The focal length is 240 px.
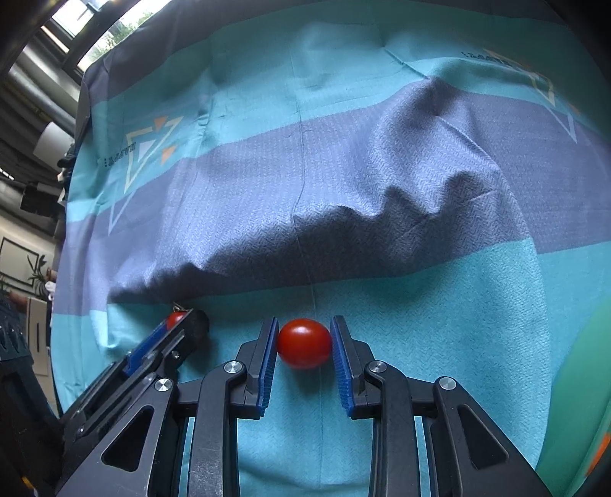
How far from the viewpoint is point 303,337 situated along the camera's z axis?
109mm

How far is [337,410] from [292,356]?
1.67 inches

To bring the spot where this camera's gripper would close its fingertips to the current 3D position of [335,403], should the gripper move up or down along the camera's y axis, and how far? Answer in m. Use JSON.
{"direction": "down", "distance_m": 0.041}

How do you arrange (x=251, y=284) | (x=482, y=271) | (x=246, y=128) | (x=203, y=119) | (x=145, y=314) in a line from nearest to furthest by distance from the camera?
(x=482, y=271) < (x=251, y=284) < (x=145, y=314) < (x=246, y=128) < (x=203, y=119)

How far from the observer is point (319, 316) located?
12.9cm

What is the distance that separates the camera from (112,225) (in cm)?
24.0

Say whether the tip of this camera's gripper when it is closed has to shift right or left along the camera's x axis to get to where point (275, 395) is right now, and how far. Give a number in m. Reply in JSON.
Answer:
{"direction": "left", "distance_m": 0.019}

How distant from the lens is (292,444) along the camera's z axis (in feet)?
0.356

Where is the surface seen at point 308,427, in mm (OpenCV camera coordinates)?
(2, 94, 111)

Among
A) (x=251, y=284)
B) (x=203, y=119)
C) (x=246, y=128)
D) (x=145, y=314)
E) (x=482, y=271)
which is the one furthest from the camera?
(x=203, y=119)

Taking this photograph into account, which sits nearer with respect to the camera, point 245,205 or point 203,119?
point 245,205

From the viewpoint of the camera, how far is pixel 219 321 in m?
0.147

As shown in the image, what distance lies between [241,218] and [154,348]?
0.302ft

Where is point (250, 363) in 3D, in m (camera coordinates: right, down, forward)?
(-0.021, 0.038, 0.083)

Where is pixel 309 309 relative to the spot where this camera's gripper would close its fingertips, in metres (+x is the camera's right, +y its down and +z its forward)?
(0.002, -0.010, 0.002)

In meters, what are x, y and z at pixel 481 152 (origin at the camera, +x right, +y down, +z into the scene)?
(0.106, -0.066, 0.099)

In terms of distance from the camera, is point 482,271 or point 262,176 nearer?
point 482,271

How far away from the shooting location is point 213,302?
0.145 meters

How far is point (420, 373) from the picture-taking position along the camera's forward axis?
4.06 inches

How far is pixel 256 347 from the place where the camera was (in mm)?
93

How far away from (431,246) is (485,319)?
45mm

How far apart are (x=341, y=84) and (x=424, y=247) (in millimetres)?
193

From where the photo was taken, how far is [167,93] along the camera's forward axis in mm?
261

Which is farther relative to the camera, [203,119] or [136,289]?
[203,119]

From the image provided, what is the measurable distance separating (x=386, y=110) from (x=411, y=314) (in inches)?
5.31

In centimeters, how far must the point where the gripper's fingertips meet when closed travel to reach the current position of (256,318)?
3.2

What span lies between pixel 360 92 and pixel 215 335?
24.0cm
